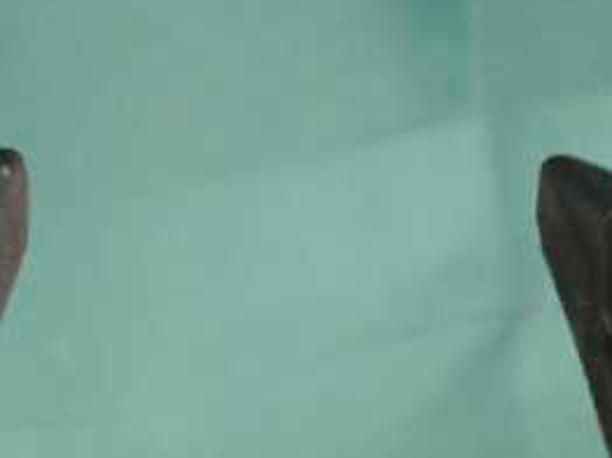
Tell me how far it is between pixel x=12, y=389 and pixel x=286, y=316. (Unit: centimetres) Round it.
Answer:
~9 cm
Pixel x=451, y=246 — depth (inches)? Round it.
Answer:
~19 in
